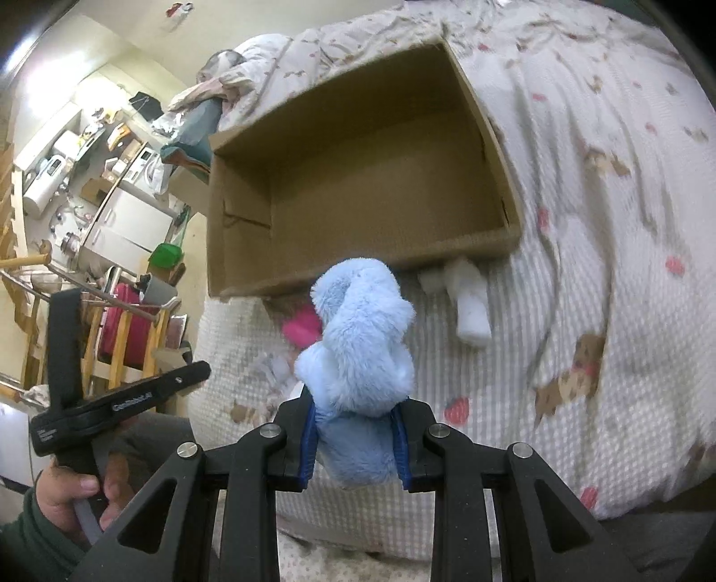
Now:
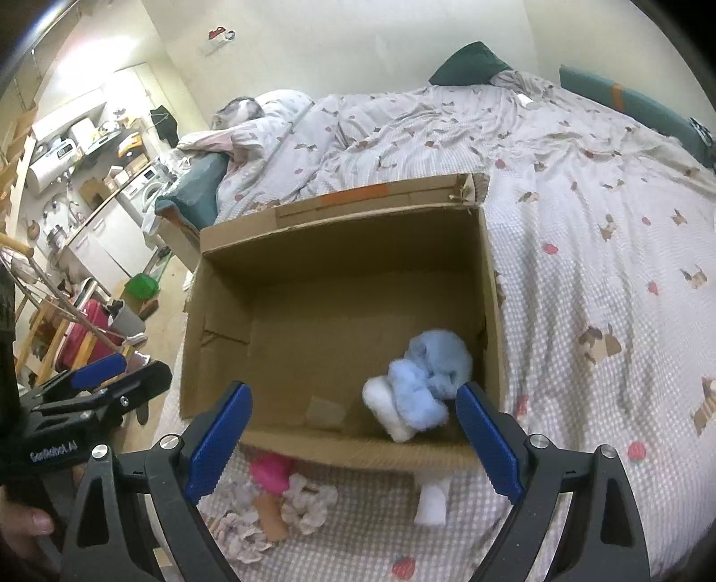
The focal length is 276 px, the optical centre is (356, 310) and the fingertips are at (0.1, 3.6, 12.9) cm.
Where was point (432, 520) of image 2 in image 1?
[475, 331]
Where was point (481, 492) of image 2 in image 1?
[523, 299]
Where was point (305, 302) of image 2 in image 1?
[316, 173]
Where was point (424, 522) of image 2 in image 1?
[468, 334]
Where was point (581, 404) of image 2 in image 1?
[601, 208]
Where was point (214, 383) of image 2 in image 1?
[241, 259]
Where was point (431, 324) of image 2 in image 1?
[435, 158]
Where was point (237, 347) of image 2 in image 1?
[260, 231]
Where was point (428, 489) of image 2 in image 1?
[464, 299]
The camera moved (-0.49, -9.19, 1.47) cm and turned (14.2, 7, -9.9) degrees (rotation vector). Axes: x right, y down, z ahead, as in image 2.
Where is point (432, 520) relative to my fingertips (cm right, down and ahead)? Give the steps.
Same point in image 1: (475, 331)
Lens distortion: too large to triangulate
Estimated depth ≈ 15.9 cm
Right of the camera ≈ 5.8 cm
Down from the camera ≈ 16.0 cm
From the fingertips = (right, down, depth) - fingertips = (5.8, 16.0, 15.9) - (0.1, 3.6, 12.9) = (5.7, 12.4, 3.0) cm
Is that point where the fingertips would close? no
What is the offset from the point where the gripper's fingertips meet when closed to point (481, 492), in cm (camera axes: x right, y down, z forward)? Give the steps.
Same point in image 1: (523, 299)
Lens distortion: too large to triangulate
Estimated depth ≈ 17.6 cm
Right of the camera ≈ 10.5 cm
Down from the camera ≈ 15.3 cm
From the fingertips = (right, down, depth) - fingertips = (10.5, 15.3, 17.6) - (0.1, 3.6, 12.9) = (10.4, 11.7, 4.7) cm
Is that point where the fingertips would close? no
